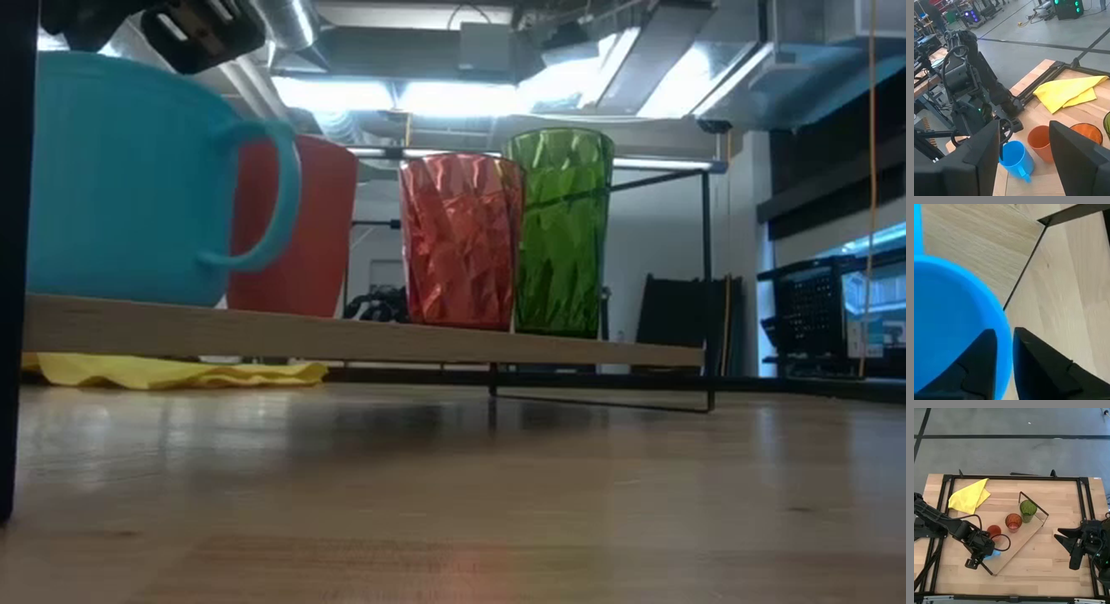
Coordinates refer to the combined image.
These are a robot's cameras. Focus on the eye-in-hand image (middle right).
Q: Depth estimate for point 1058,316, please. In mm, please.
A: 284mm
Q: Who is nearer to the camera, point 1087,219 or point 962,240?
A: point 962,240
Q: Straight-line distance, point 1044,311 to point 962,240 in mm?
A: 118mm
